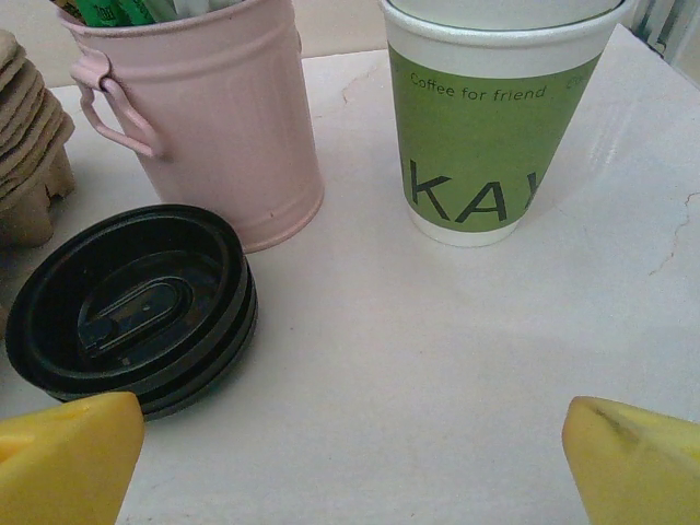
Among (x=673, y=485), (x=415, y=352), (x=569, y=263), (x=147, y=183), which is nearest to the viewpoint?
(x=673, y=485)

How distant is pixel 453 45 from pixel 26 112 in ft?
0.684

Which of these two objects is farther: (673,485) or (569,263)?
(569,263)

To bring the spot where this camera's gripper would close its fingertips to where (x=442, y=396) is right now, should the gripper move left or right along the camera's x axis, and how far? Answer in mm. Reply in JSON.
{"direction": "right", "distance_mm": 36}

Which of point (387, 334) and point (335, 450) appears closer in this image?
point (335, 450)

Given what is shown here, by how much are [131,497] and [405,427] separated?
0.339ft

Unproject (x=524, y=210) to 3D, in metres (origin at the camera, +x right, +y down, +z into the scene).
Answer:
(0.085, -0.025, 0.206)

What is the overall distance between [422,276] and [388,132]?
125 millimetres

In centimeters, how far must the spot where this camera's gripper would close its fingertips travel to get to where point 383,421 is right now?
7.7

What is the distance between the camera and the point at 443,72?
0.483 feet

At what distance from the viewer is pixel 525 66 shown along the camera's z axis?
13.9 centimetres

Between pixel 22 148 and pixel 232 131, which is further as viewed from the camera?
pixel 22 148

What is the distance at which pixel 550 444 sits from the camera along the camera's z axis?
0.506 feet

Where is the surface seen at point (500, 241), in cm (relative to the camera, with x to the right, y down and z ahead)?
(7.8, -1.1, 21.9)

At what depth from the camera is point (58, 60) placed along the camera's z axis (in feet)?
1.329

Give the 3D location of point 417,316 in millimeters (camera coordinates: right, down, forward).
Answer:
(31, 24, 194)

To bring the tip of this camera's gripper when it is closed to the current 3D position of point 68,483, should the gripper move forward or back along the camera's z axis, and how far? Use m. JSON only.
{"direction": "back", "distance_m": 0.022}

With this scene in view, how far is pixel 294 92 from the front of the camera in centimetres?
19.4

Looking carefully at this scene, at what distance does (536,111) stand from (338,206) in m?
0.121

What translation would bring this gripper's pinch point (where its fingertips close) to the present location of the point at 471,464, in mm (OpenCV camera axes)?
(43, 38, 59)

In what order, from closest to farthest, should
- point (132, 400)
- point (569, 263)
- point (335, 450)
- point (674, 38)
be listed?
point (132, 400)
point (335, 450)
point (569, 263)
point (674, 38)

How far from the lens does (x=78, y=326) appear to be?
0.180m

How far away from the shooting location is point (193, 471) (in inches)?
6.25

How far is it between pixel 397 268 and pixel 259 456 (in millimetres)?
105

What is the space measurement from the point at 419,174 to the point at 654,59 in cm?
26.7

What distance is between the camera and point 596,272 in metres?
0.201

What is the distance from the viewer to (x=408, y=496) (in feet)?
0.484
